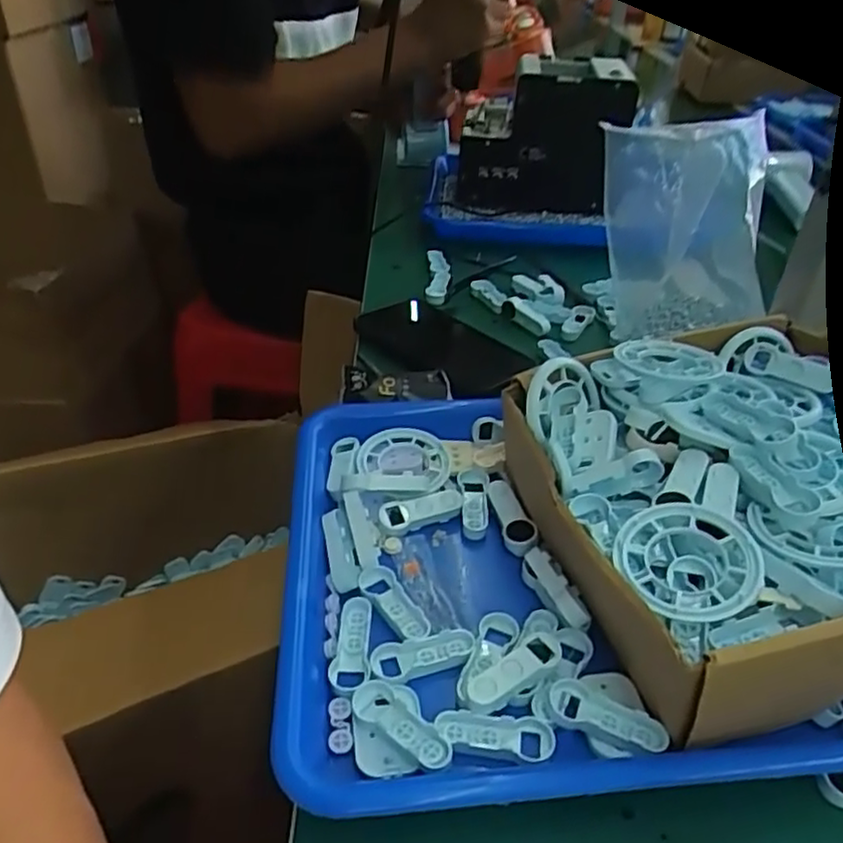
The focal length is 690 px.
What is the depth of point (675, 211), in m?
0.493
